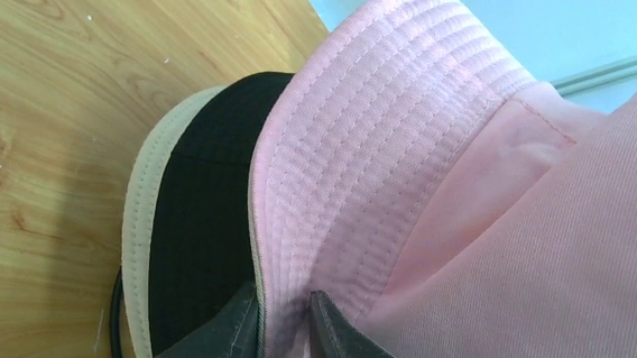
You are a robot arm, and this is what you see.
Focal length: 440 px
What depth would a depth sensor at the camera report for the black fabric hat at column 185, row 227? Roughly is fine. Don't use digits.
Eighteen centimetres
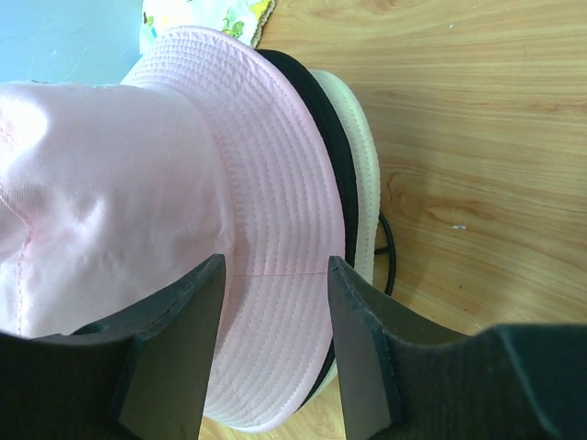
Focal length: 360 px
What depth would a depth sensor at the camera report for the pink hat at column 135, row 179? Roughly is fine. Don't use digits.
Sixteen centimetres
